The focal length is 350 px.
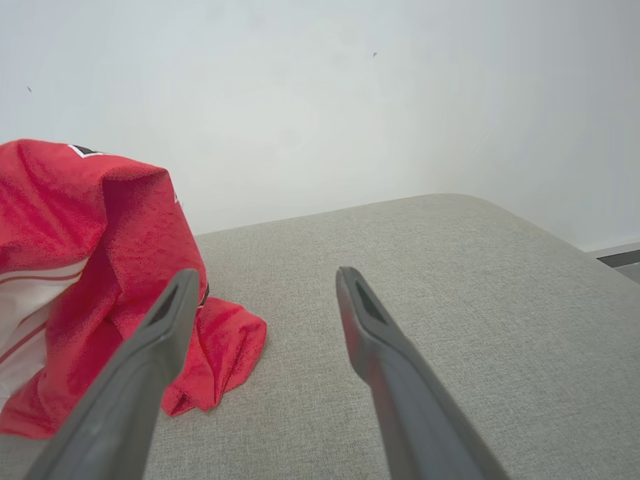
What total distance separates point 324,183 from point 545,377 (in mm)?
506

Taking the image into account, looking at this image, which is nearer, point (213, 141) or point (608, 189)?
point (213, 141)

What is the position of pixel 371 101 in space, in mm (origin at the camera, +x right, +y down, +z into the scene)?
(88, -242, 638)

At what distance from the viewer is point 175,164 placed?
1.999 feet

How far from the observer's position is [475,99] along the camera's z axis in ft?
2.208

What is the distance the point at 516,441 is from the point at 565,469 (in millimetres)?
25

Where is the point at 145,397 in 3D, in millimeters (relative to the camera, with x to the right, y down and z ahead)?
(-37, 33, 66)

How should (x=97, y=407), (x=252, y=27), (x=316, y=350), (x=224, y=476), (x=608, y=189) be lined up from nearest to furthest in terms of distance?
(x=97, y=407) → (x=224, y=476) → (x=316, y=350) → (x=252, y=27) → (x=608, y=189)

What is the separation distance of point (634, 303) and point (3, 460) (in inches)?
19.35

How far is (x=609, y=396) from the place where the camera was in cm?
22.1

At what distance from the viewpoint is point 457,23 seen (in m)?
0.618

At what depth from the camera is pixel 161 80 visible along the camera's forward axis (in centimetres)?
55.9

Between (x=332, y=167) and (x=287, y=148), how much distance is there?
9.2 centimetres

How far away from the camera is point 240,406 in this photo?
21.9 cm

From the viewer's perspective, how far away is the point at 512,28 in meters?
0.638

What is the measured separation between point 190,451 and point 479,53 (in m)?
0.729

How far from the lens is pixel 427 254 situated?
37.6 cm

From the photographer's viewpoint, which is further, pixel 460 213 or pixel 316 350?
pixel 460 213

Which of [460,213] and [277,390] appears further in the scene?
[460,213]

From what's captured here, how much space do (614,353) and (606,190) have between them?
70.8 cm

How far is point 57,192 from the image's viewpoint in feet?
0.569

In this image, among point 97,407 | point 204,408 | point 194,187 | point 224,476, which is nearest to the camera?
point 97,407

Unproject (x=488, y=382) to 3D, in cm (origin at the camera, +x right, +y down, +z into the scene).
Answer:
(11.1, 9.4, 23.1)
